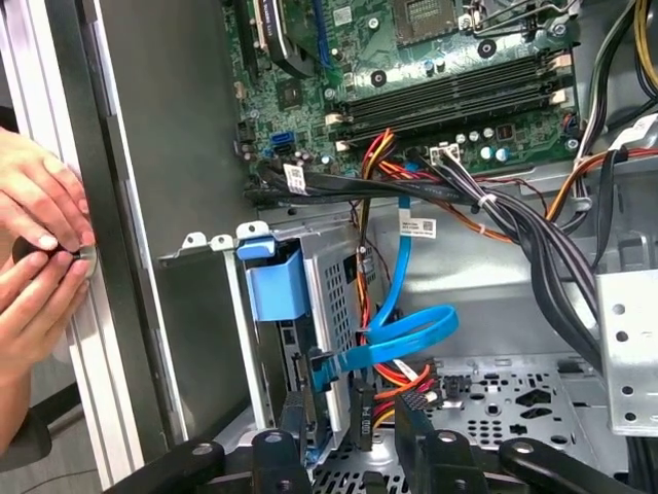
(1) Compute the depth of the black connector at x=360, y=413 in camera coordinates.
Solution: It's roughly 6 inches from the lens.
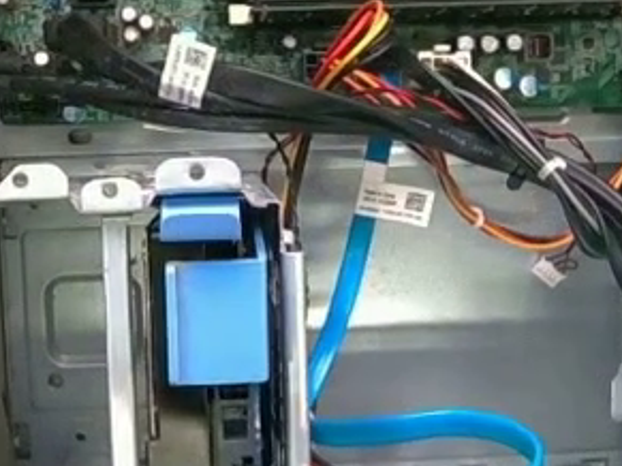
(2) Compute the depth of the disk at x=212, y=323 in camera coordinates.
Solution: It's roughly 7 inches from the lens.
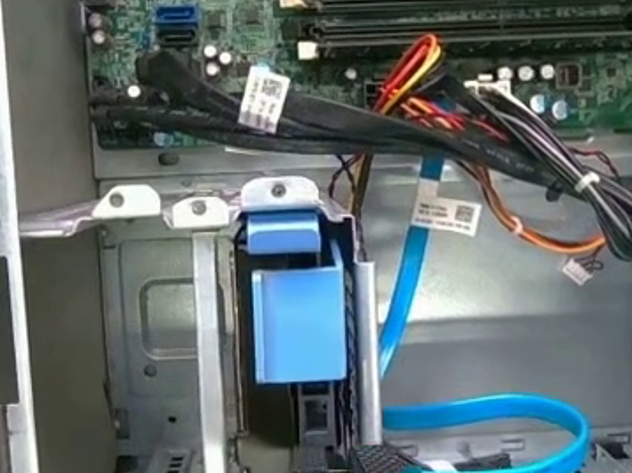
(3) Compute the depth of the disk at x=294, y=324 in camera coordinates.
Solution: It's roughly 6 inches from the lens.
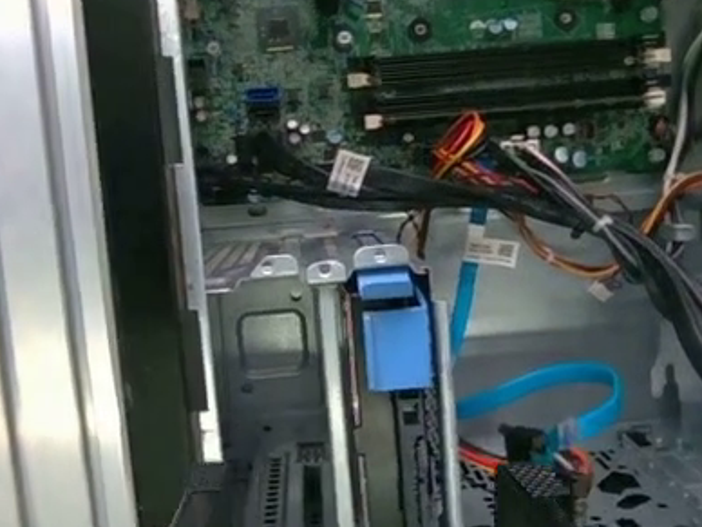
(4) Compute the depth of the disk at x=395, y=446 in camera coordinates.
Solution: It's roughly 10 inches from the lens.
